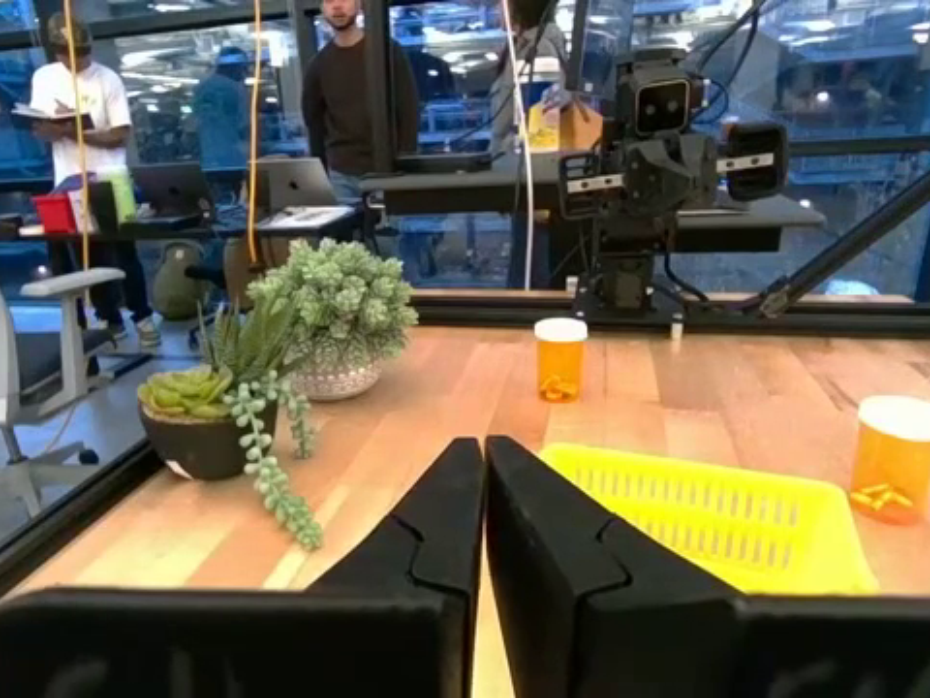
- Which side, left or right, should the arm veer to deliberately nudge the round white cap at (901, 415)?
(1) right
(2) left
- 1
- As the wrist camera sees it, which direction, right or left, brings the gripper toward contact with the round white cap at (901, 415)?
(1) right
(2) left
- 1
